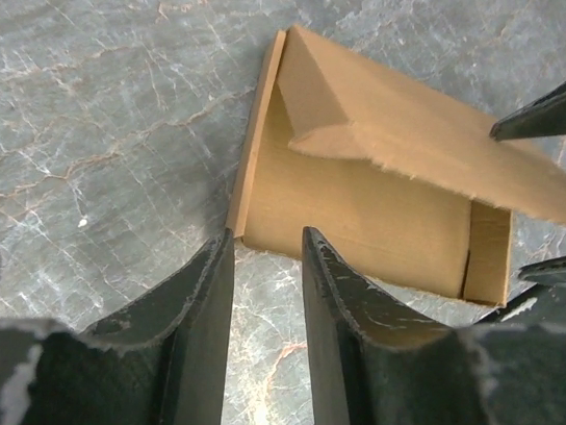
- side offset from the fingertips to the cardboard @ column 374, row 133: 42 millimetres to the right
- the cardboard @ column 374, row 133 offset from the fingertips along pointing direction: 46 millimetres
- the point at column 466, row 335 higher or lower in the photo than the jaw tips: lower
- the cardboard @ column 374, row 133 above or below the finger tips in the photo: above
